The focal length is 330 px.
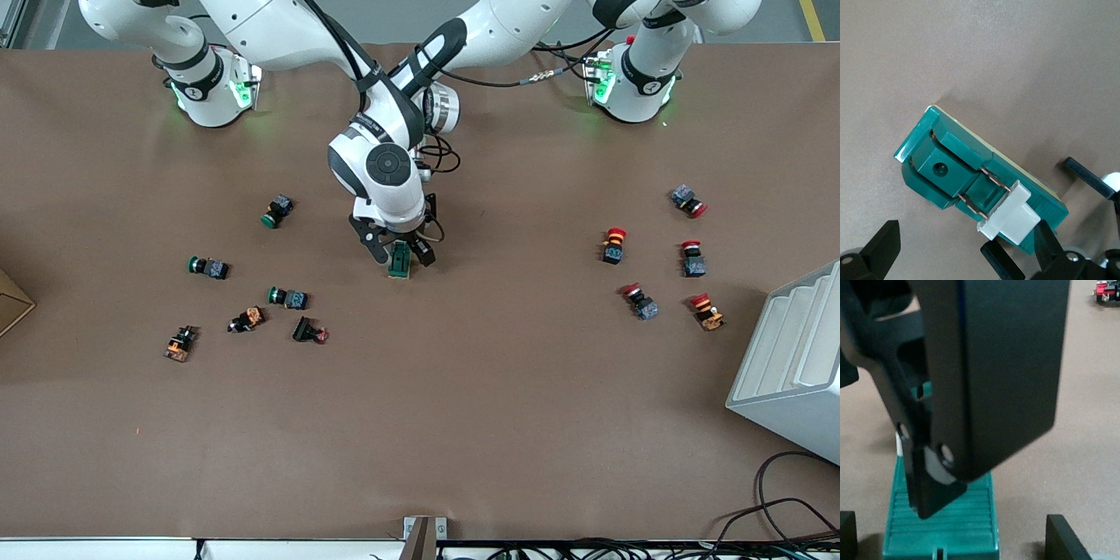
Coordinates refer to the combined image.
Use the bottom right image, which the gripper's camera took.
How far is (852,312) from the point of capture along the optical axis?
89 mm

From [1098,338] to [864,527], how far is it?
0.235 meters

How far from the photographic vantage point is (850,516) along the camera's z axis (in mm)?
144

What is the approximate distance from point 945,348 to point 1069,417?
0.156m

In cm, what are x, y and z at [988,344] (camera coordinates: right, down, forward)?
(0.2, -1.6, 6.9)

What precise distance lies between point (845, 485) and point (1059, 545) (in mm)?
113

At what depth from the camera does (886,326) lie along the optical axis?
0.312 feet

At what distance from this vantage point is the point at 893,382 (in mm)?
93

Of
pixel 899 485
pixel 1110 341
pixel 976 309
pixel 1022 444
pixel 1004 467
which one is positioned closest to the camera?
pixel 976 309

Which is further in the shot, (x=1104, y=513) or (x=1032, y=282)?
(x=1104, y=513)

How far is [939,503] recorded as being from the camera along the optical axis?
11.6 centimetres

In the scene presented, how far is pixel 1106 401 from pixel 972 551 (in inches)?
5.83

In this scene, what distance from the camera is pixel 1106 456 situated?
18.7cm

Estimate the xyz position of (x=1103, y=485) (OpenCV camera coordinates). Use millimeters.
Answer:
(65, 34, 173)

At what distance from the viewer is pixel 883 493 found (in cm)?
17.0

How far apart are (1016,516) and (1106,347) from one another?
175 millimetres

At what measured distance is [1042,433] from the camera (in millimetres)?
94

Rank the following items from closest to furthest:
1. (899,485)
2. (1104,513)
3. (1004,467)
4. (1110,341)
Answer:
(899,485) < (1104,513) < (1004,467) < (1110,341)

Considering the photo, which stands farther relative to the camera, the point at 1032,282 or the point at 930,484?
the point at 930,484

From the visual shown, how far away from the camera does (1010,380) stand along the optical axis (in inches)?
3.06

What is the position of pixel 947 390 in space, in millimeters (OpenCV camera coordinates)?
(-8, -7, 76)

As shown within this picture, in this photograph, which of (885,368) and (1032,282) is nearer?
(1032,282)

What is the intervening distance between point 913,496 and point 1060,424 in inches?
4.83
